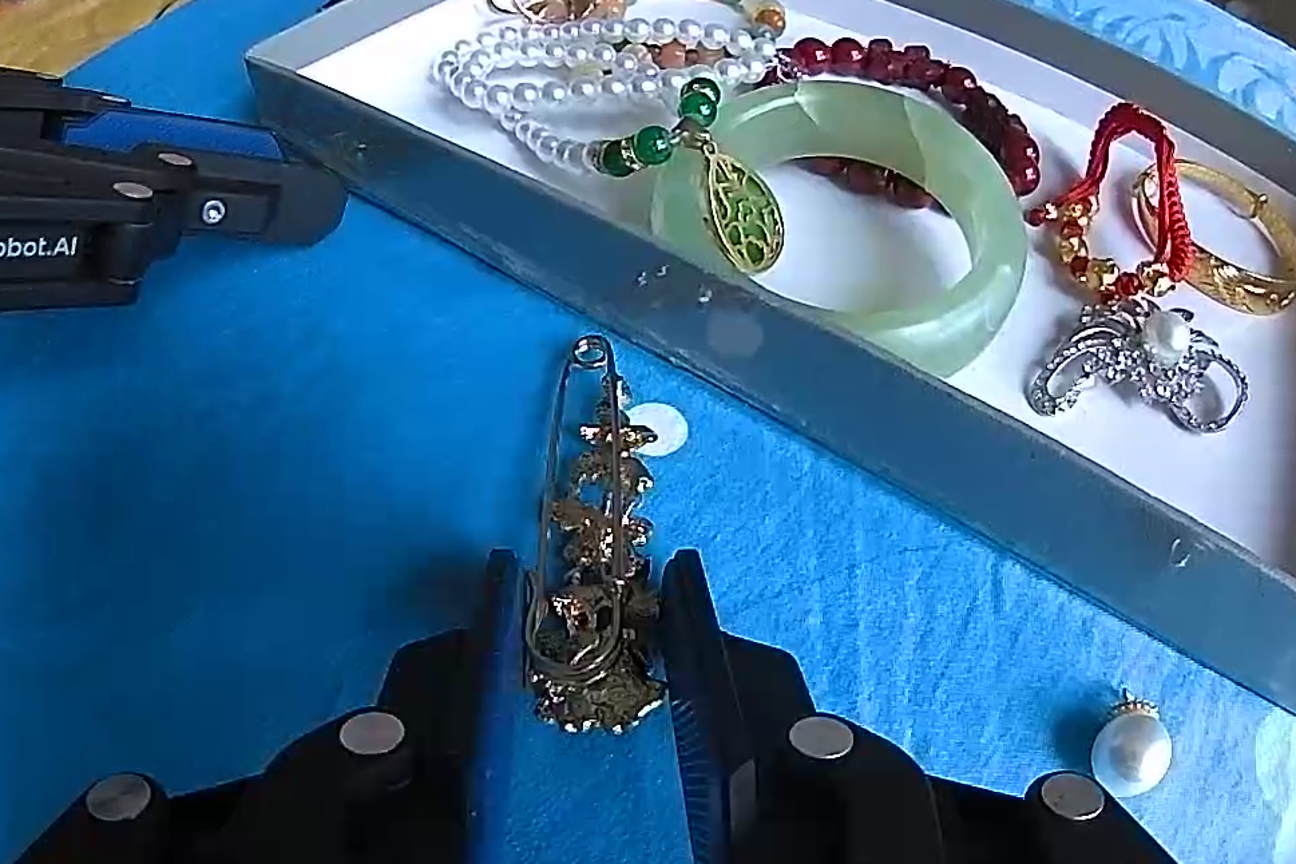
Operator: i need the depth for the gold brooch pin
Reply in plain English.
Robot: That's 12.9 cm.
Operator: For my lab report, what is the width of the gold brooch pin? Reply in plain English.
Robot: 1.8 cm or so.
